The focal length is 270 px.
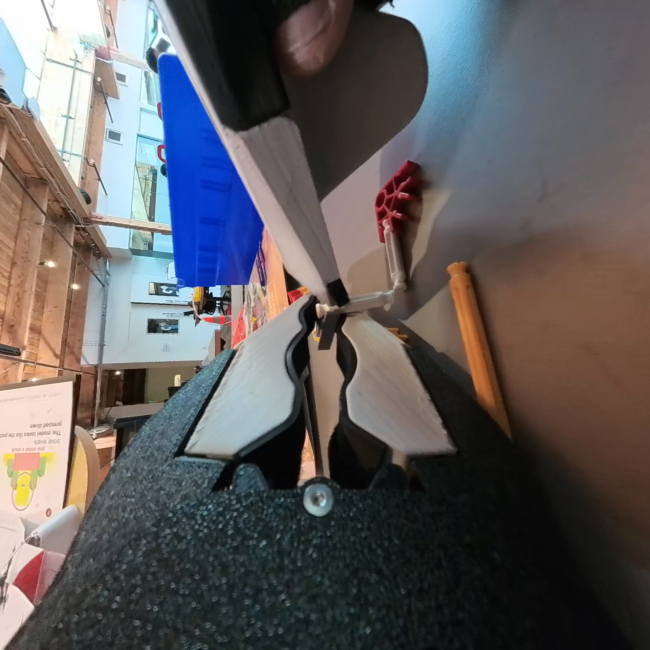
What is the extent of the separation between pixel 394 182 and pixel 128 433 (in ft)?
4.418

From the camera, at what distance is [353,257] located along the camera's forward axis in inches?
6.10

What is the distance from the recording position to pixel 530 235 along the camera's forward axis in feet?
0.243

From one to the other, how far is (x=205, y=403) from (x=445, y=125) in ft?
0.409

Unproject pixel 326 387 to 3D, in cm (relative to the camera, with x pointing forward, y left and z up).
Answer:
(18.1, -0.1, -4.2)

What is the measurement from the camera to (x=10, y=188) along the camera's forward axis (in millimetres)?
4111

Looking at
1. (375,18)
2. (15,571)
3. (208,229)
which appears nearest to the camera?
(375,18)

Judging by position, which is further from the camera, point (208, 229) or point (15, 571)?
point (208, 229)

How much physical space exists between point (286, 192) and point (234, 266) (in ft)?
1.066

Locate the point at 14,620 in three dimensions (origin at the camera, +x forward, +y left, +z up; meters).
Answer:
(0.190, 0.216, -0.206)

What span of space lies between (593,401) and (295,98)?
100 millimetres

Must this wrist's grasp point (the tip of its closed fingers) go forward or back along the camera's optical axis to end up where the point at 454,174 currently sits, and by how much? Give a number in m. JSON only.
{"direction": "back", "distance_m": 0.056}

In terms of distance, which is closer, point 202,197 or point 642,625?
point 642,625

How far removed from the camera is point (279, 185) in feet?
0.221

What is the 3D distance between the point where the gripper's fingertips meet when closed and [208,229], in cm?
21.1

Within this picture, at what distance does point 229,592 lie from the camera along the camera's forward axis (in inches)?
1.60

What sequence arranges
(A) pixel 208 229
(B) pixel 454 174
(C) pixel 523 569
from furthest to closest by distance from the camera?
(A) pixel 208 229
(B) pixel 454 174
(C) pixel 523 569

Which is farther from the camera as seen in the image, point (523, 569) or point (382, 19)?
point (382, 19)

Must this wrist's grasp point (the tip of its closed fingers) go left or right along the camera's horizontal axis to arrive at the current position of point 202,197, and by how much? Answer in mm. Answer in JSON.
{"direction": "left", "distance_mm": 115}

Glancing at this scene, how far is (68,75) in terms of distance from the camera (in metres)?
4.883

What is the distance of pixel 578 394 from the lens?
2.51 inches

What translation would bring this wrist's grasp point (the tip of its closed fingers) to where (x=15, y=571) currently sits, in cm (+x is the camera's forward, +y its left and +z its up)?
(3.5, 21.2, -18.4)

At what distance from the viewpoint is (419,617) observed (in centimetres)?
3.8

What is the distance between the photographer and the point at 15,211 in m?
4.257

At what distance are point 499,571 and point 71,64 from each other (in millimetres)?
8101

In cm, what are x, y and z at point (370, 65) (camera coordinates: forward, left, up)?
(7.0, -1.2, 6.7)
